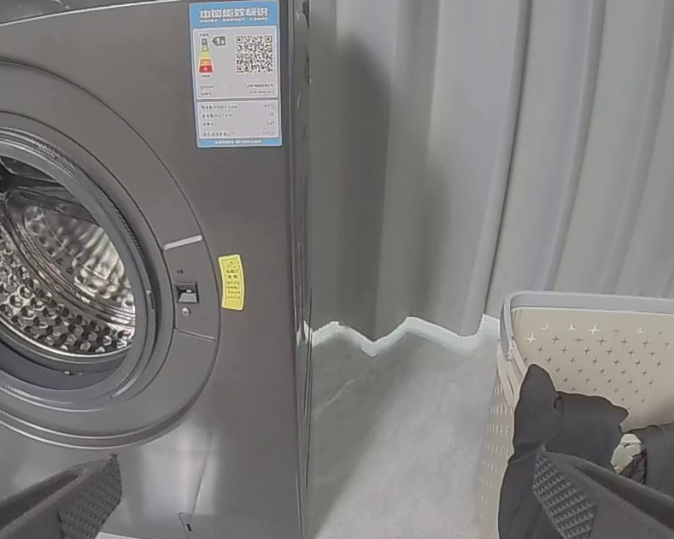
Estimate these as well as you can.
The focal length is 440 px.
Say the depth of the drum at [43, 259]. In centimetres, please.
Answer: 67.1 centimetres
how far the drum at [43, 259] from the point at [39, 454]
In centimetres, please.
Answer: 33.2 centimetres
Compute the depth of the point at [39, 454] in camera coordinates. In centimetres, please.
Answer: 51.1 centimetres
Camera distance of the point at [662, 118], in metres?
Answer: 0.936 metres
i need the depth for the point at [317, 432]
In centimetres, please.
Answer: 85.2 centimetres
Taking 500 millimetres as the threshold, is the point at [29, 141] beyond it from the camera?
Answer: No
